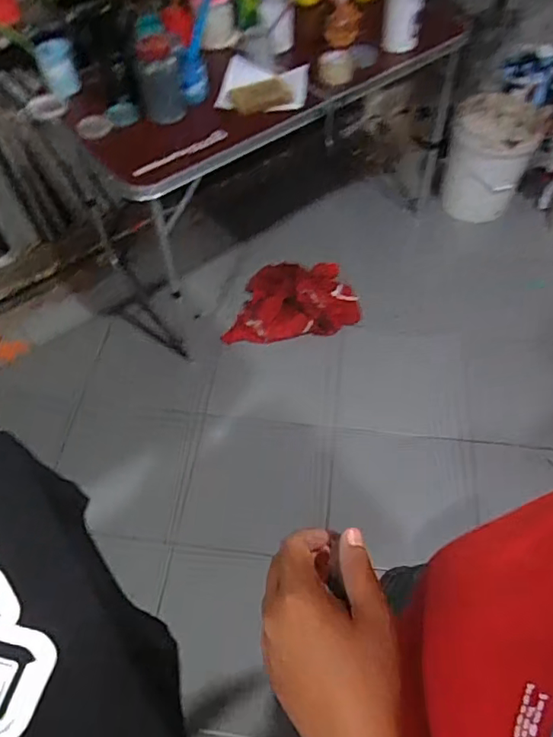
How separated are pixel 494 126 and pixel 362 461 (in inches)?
52.86

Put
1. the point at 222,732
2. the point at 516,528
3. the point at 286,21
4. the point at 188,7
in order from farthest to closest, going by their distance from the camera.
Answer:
1. the point at 188,7
2. the point at 286,21
3. the point at 222,732
4. the point at 516,528

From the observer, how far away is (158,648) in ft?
1.656

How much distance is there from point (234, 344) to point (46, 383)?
1.950ft

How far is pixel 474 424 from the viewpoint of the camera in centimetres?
176.3

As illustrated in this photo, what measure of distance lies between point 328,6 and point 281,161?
0.652m

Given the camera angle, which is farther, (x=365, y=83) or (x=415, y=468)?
(x=415, y=468)

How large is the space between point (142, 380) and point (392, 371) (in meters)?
0.851

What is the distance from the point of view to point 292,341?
1.814 metres

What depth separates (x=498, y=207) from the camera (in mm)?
1967

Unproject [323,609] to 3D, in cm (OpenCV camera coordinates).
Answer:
(2.7, 13.7, 30.9)

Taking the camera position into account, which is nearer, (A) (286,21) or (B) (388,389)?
(A) (286,21)

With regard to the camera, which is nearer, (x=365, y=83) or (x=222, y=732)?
(x=222, y=732)

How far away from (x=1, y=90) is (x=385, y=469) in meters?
1.569

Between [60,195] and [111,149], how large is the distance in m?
0.639

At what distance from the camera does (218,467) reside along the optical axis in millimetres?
1707

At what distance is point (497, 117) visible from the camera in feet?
6.442

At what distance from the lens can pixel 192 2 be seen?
151.7cm

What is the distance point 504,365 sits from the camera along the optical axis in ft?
5.713

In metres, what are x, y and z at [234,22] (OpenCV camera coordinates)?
(-0.111, -0.926, 1.449)

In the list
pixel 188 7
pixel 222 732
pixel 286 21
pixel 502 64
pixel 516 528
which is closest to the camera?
pixel 516 528

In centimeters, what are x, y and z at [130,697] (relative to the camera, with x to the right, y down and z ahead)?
(-12.8, 28.9, 47.6)

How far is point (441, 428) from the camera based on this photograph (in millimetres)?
1768
